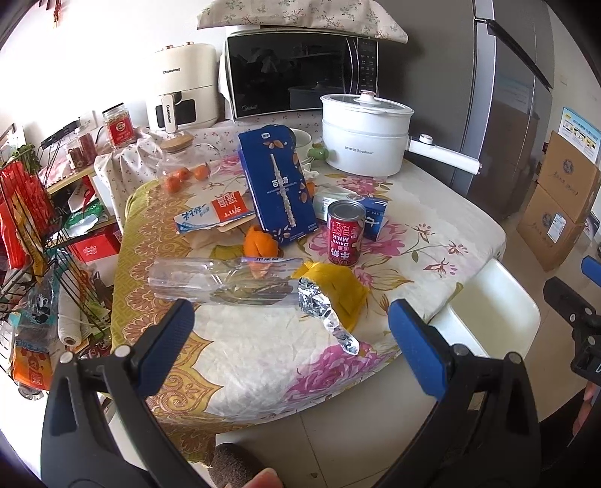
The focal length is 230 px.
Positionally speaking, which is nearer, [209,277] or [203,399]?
[203,399]

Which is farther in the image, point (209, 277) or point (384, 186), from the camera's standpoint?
point (384, 186)

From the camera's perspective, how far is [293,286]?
10.70 inches

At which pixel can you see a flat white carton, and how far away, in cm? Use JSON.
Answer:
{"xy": [214, 217], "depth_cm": 37.6}

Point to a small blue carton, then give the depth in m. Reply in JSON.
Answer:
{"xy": [376, 222], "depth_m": 0.347}

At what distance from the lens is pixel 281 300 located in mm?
283

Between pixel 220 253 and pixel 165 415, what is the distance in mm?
258

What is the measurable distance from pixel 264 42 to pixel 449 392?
0.68 m

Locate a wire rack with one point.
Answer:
(34,233)

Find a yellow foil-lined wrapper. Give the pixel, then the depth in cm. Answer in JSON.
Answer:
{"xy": [331, 297], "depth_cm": 23.0}

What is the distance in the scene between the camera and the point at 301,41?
1.477 feet

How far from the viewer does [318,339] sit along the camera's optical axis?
25.0 centimetres

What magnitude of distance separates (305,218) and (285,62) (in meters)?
0.45

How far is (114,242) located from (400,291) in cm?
103.6

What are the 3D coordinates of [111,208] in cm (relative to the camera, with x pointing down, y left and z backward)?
(-9.9, 62.3, -62.4)

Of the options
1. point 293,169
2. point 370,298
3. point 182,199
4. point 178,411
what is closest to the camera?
point 178,411

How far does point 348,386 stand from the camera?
31.8 centimetres

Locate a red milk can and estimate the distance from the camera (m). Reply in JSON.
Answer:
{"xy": [346, 233], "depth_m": 0.288}

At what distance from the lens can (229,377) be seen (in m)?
0.22

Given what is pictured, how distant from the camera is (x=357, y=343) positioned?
0.22 metres

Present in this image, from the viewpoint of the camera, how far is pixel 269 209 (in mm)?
336

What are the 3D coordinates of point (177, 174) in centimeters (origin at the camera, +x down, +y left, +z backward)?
(-16.3, 29.8, -54.1)

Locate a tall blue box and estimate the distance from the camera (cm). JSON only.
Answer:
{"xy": [278, 184], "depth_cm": 33.8}
